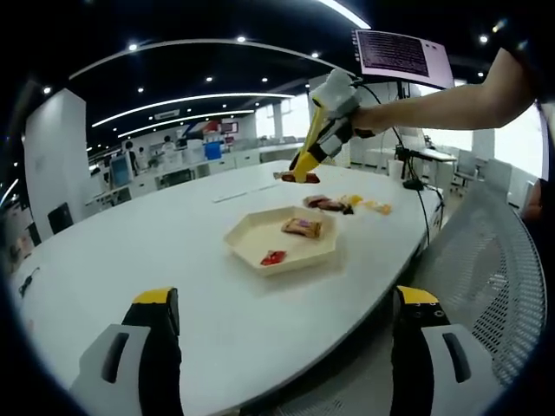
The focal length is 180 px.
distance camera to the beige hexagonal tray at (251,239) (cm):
36.5
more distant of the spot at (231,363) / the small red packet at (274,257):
small red packet at (274,257)
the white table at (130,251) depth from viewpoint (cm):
33.6
